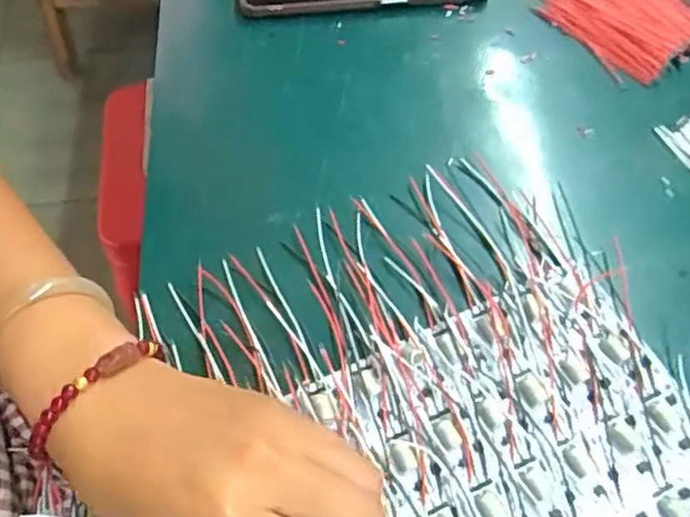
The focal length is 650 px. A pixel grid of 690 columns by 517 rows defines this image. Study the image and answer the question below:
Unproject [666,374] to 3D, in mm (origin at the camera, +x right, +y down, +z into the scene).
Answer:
(148, 54, 311)

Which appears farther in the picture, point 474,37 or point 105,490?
point 474,37

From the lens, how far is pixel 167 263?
0.343 meters

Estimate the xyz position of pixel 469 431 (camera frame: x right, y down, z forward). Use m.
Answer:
(0.056, 0.078, 0.299)

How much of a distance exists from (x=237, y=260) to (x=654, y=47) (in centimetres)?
27.4

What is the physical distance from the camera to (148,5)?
4.050 ft

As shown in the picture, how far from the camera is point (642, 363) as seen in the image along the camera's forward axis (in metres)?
0.312

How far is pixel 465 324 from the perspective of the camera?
32.4 centimetres

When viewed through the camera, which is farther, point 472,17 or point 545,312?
point 472,17

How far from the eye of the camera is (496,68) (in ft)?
1.342

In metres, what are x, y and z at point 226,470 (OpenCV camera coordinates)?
(-0.040, 0.071, 0.215)

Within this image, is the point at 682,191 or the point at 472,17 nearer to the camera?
the point at 682,191

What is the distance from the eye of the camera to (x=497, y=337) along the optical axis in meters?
0.321

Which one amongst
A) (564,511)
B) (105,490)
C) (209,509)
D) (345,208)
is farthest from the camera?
(345,208)

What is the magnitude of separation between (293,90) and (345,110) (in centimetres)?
3.9

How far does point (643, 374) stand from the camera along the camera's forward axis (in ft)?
1.017

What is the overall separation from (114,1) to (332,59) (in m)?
1.014

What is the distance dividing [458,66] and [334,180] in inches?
4.40

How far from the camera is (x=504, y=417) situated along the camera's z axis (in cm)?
30.1

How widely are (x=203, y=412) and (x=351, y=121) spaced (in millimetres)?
214

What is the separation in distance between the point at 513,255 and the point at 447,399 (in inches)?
3.36

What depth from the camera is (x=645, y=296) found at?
0.338 metres

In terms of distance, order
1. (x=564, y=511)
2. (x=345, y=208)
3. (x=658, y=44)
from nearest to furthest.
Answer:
(x=564, y=511) < (x=345, y=208) < (x=658, y=44)
